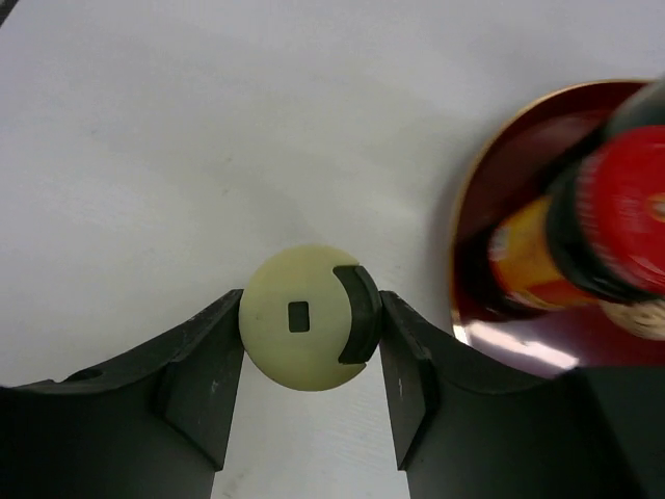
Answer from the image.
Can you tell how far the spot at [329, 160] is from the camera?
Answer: 294 mm from the camera.
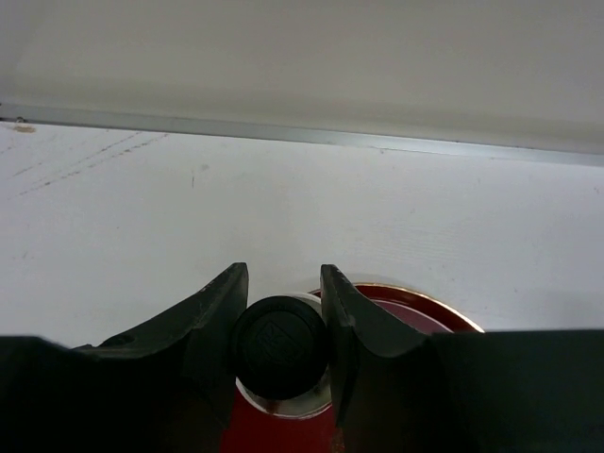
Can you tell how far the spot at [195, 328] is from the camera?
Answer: 81 mm from the camera.
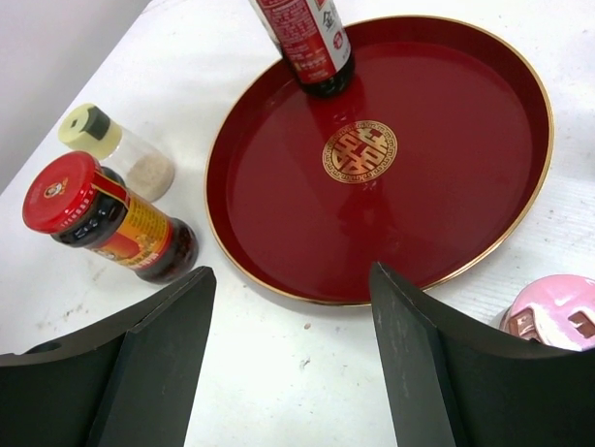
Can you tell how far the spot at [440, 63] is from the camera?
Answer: 362 mm from the camera.
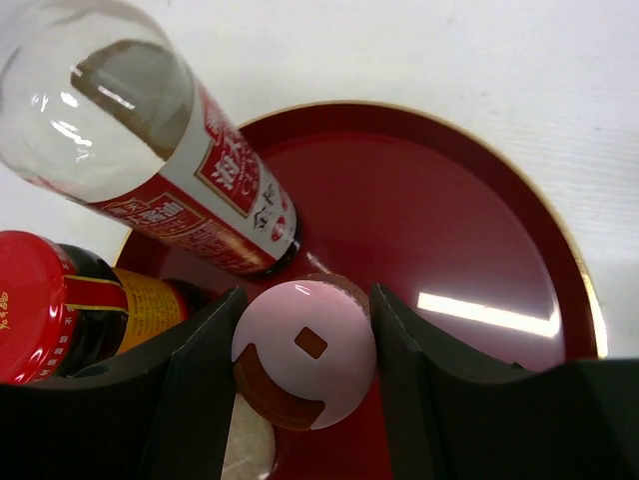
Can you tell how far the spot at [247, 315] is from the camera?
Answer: 130 mm from the camera.
